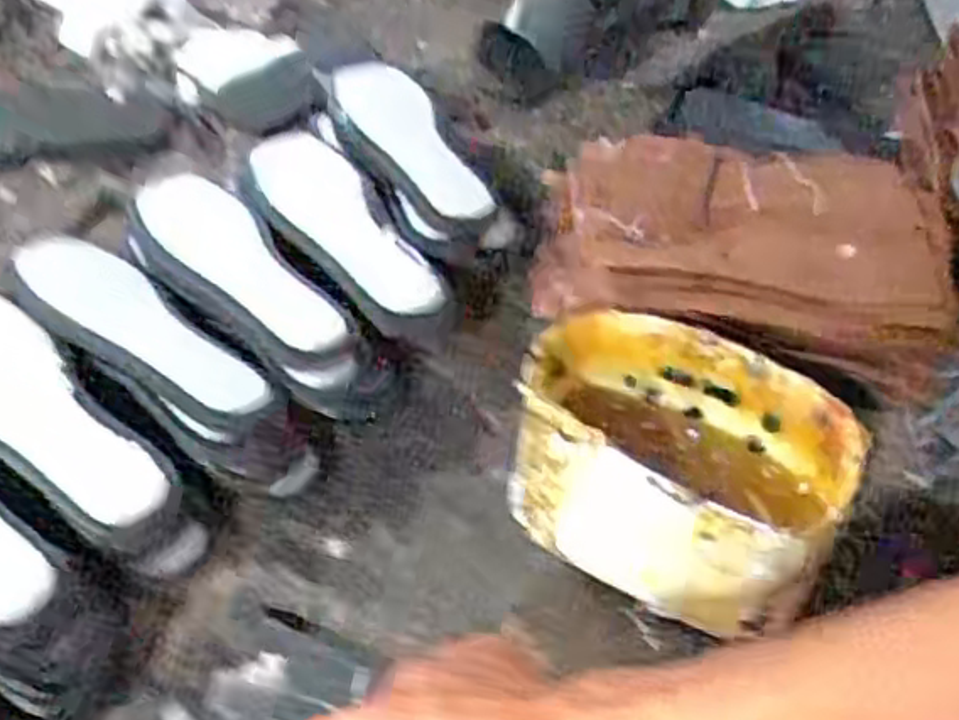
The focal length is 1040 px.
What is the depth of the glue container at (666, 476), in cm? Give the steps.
Opposite edges: (522, 364), (844, 526)
Physical size ~ 22.2 cm
Size in the image = sqrt((844 - 522)**2 + (526 - 364)**2) = 360 px
Depth = focal length * physical size / size in the image = 1040 * 22.2 / 360 = 64.1 cm
